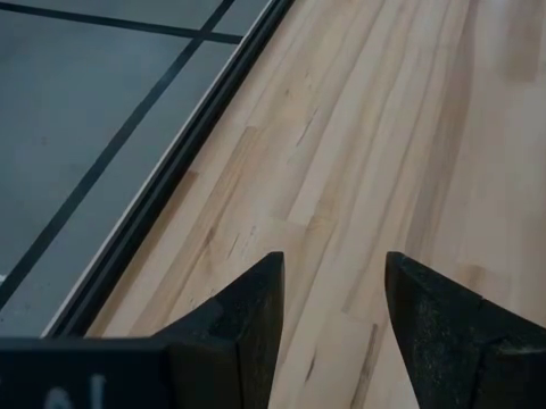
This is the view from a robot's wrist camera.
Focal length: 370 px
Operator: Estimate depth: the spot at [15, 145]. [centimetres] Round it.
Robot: ~184 centimetres
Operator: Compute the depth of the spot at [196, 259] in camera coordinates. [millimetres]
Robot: ~365 millimetres
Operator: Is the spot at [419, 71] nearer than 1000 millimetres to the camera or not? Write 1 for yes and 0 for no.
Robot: 1
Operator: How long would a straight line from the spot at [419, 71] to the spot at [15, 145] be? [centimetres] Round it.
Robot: ~197 centimetres
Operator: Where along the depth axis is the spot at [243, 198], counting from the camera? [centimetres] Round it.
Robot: ~39 centimetres
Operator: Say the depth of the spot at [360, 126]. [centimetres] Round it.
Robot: ~41 centimetres
